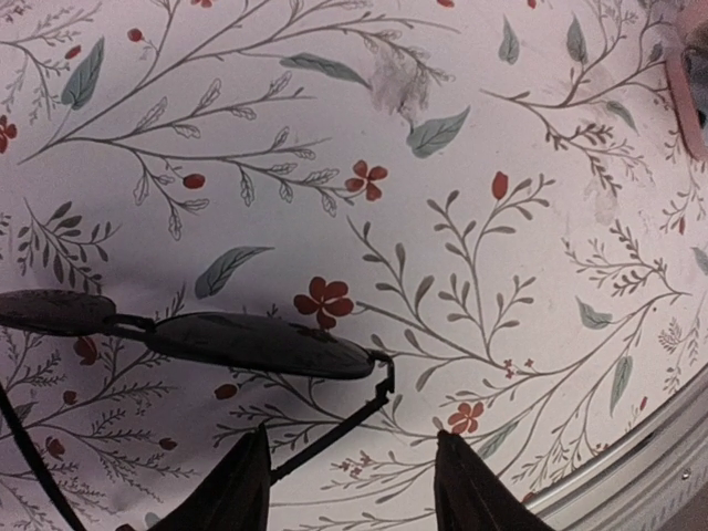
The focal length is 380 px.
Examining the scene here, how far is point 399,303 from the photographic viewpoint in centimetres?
13.7

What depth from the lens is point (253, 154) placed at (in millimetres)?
128

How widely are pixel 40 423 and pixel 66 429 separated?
0.016 metres

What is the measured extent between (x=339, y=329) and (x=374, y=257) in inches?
1.14

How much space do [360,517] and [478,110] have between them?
180 millimetres

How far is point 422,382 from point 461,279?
0.140 ft

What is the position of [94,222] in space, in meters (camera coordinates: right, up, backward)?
(-0.097, 0.014, -0.121)

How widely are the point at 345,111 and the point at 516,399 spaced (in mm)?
138

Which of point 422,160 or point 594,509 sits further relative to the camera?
point 594,509

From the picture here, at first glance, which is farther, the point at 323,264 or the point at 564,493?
the point at 564,493

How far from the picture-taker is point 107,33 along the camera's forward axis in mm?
117

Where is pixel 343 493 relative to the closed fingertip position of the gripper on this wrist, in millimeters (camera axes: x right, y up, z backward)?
(-3, -46, -44)

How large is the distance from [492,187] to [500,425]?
10.2cm

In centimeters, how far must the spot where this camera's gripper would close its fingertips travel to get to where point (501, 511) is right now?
4.7

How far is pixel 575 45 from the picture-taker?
5.69 inches

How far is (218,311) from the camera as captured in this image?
5.07 inches

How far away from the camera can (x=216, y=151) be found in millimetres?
126

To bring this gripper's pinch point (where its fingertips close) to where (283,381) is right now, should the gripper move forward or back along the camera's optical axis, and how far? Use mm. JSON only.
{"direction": "forward", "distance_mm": 39}

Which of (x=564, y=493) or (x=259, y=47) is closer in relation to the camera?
(x=259, y=47)

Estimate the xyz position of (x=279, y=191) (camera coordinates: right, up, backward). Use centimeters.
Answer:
(-2.5, 2.4, -13.0)

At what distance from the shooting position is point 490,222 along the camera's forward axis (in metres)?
0.141

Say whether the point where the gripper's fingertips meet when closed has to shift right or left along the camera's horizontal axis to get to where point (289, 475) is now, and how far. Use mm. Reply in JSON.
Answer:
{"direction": "left", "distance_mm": 25}

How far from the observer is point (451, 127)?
0.137 m

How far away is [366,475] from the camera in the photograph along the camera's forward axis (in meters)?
0.139

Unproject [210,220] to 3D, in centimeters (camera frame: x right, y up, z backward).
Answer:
(-5.0, 1.4, -12.7)
